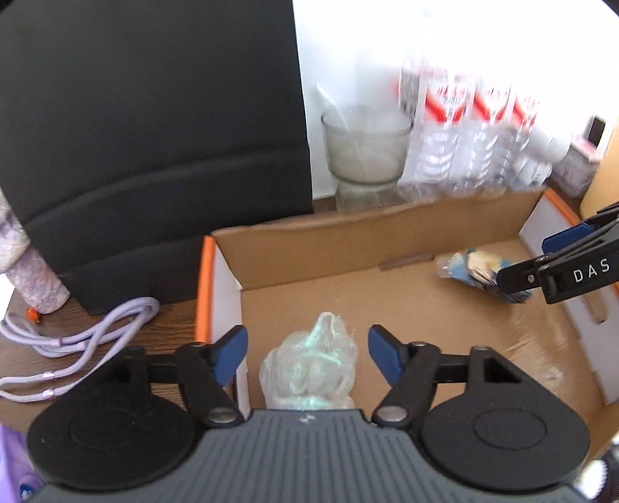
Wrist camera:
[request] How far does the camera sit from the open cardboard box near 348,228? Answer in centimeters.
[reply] 21.5 centimeters.
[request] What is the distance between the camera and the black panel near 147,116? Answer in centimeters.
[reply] 13.9 centimeters.
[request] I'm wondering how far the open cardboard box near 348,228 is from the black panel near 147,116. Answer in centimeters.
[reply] 16.1 centimeters.
